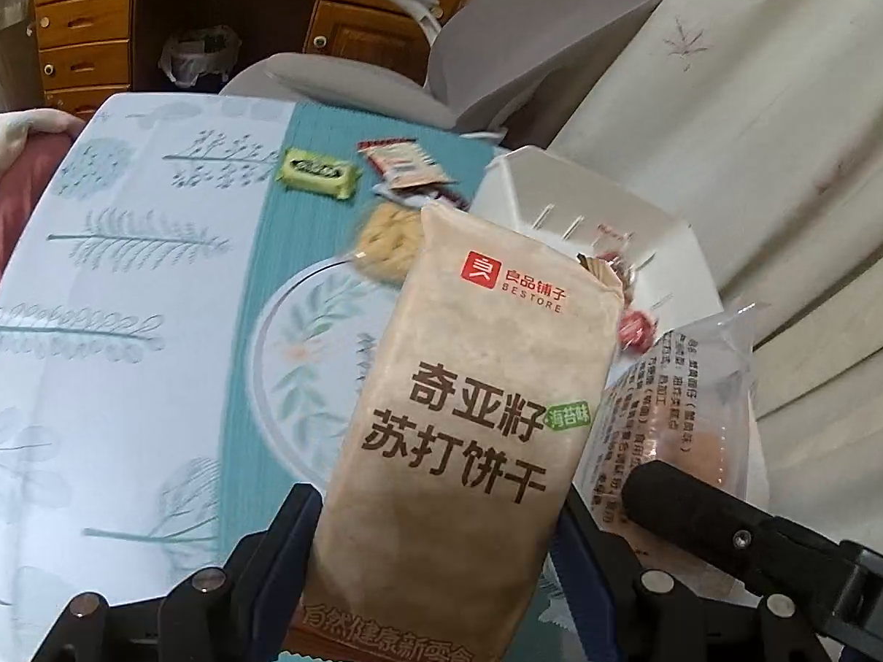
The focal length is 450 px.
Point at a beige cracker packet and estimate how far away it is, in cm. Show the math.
Position in the image: (474, 425)
Edge pixels: (350, 423), (565, 497)
Size in the image = √((565 − 350)² + (497 − 423)²) = 227 px
Actual size ≈ 5.6 cm
Distance from the camera = focal length × actual size / size in the image = 450 × 5.6 / 227 = 11.1 cm
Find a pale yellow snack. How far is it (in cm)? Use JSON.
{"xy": [387, 239], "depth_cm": 34.0}
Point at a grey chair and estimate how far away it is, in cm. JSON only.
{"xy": [503, 46], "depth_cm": 55.8}
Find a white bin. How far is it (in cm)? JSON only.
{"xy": [584, 206], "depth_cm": 41.9}
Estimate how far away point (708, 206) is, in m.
0.44
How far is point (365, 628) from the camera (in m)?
0.10
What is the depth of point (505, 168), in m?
0.33
